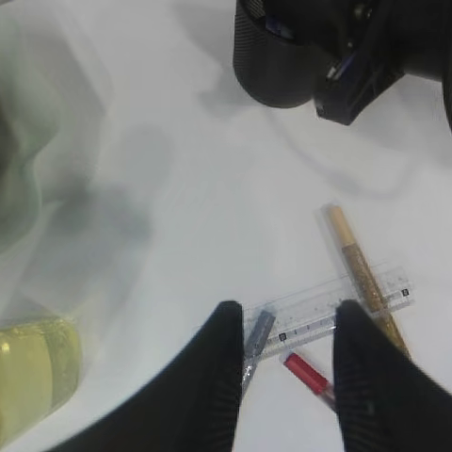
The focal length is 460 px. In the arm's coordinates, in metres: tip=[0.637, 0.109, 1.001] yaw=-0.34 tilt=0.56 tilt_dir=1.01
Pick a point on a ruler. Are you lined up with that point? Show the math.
Ruler: at (304, 314)
Spot straight below the gripper: (242, 306)
Error right in the image ≈ 0.048 m
Error up in the image ≈ -0.005 m
Image right, in the arm's axes = (cos(yaw), sin(yaw)) = (cos(-0.34), sin(-0.34)) = (0.943, -0.333)
Image up, in the arm's axes = (-sin(yaw), cos(yaw)) = (0.333, 0.943)
Move = error right × image right + error up × image up = 0.048 × (0.943, -0.333) + (-0.005) × (0.333, 0.943) = (0.044, -0.021) m
Target = tip + move = (0.637, 0.109) + (0.044, -0.021) = (0.681, 0.088) m
Distance to move = √(0.044² + (-0.021)²) = 0.049 m
Lined up (within 0.02 m)? 0.049 ≥ 0.02, so no
